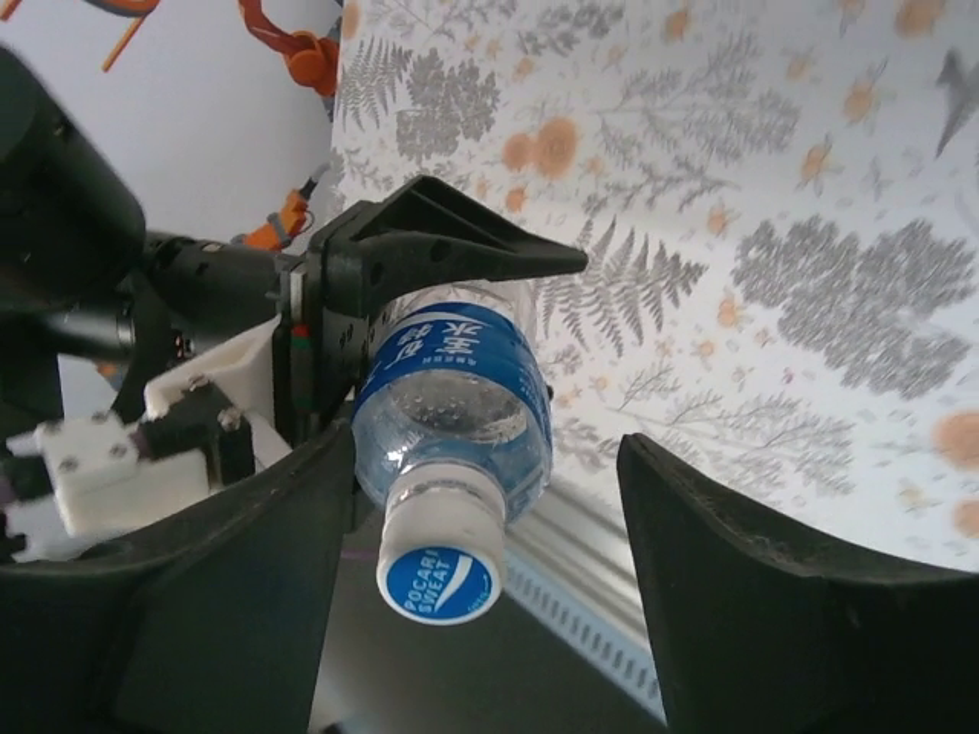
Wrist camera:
If you crop this photo a little at a time from the top edge, which of the bottle located at (450, 409) or the white cap located at (439, 566) gets cut off first?
=> The bottle.
Suppose the gripper picks items starting from the bottom of the frame and working up. Which of the white cap located at (439, 566) or the bottle located at (450, 409) does it pick first?
=> The white cap.
